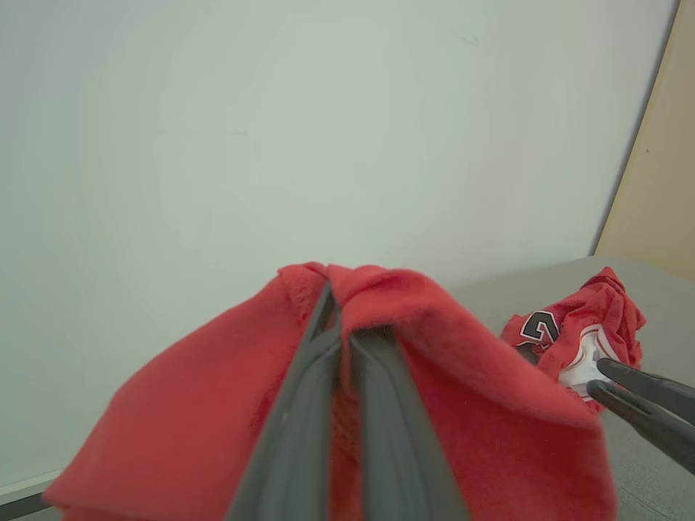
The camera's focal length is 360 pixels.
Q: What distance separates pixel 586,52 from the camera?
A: Roughly 89.4 cm.
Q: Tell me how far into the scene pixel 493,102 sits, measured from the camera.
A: Roughly 78.0 cm.
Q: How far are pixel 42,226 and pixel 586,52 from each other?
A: Roughly 121.7 cm.
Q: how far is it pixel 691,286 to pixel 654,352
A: Roughly 57.0 cm.
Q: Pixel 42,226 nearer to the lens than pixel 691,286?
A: Yes.
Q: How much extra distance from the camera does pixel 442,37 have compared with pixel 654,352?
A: Roughly 9.2 cm.
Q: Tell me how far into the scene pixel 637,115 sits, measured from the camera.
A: Roughly 119.1 cm.
